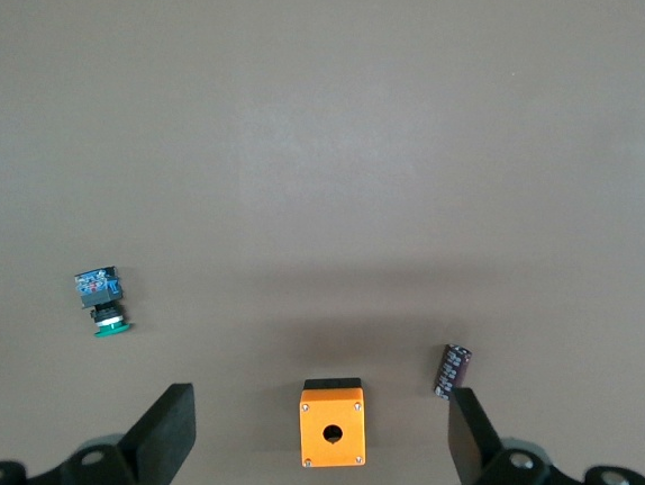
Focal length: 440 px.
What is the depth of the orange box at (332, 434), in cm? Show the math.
Physical span ≈ 9.6 cm
Edge pixels: (331, 380), (334, 466)
Apparent span = √((334 - 331)² + (466 - 380)²) = 86 px
Distance from the camera = focal length × physical span / apparent span = 440 × 9.6 / 86 = 49.1 cm
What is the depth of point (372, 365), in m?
0.55
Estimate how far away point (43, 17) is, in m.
0.49
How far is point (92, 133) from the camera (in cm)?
50.7
